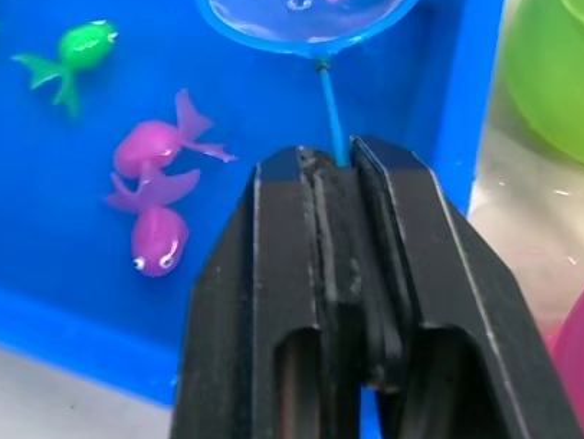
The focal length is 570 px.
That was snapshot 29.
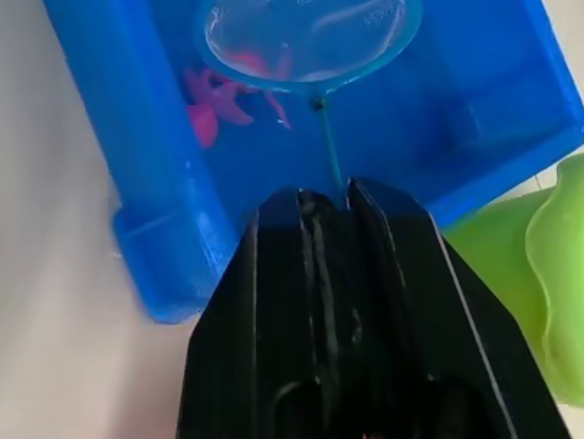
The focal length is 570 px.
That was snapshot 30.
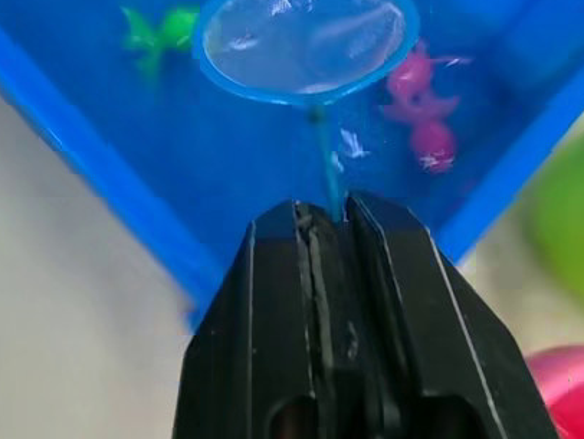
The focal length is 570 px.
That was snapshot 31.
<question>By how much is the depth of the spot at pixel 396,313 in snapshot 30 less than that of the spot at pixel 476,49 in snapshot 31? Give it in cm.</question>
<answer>18.2 centimetres</answer>
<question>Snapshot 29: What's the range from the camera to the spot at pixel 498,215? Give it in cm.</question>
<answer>approx. 20.8 centimetres</answer>
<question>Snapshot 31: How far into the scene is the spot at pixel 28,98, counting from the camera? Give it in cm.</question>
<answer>approx. 15.2 centimetres</answer>
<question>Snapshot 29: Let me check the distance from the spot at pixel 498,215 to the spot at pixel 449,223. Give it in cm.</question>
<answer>approx. 15.2 centimetres</answer>
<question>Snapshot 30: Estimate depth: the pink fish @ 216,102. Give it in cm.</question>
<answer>approx. 21.7 centimetres</answer>
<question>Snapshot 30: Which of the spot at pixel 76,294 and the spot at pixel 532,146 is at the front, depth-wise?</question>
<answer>the spot at pixel 76,294</answer>
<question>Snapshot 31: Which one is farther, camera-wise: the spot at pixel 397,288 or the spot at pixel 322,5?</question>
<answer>the spot at pixel 322,5</answer>
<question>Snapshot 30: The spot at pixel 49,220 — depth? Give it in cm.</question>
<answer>approx. 19.7 centimetres</answer>
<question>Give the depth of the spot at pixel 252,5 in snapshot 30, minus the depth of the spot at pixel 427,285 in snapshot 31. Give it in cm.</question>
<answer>11.4 centimetres</answer>
